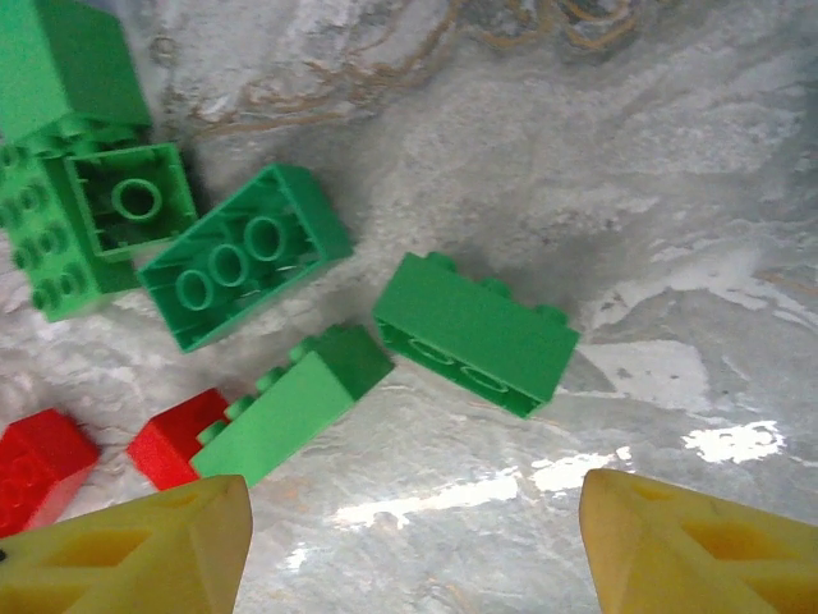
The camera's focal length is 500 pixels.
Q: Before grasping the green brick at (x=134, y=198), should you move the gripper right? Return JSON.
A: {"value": false}
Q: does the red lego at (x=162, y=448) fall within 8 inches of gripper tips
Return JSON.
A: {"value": true}
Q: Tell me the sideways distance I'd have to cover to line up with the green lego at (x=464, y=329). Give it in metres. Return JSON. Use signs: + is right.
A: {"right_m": 0.012}
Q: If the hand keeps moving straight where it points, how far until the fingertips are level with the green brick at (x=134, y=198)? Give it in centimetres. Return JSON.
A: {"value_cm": 9.6}
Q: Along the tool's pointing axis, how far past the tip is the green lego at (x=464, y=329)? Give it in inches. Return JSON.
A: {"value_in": 1.4}
